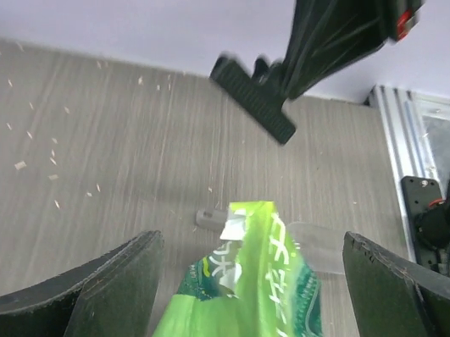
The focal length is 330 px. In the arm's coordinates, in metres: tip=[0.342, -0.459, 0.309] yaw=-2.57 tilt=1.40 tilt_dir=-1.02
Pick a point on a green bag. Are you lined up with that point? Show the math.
Green bag: at (237, 335)
Where the gripper would land if lowered vertically: (229, 295)
Error right in the image ≈ 0.007 m
Error up in the image ≈ -0.028 m
Image right, in the arm's axes = (cos(yaw), sin(yaw)) = (cos(-2.57), sin(-2.57)) = (-0.841, -0.541)
Image up, in the arm's axes = (-sin(yaw), cos(yaw)) = (0.541, -0.841)
Move = error right × image right + error up × image up = 0.007 × (-0.841, -0.541) + (-0.028) × (0.541, -0.841) = (-0.021, 0.020) m
Target = tip + move = (0.342, -0.459) + (-0.021, 0.020) = (0.321, -0.439) m
Length of the move = √((-0.021)² + 0.020²) = 0.029 m
Lined up (within 0.02 m)? 0.029 ≥ 0.02, so no
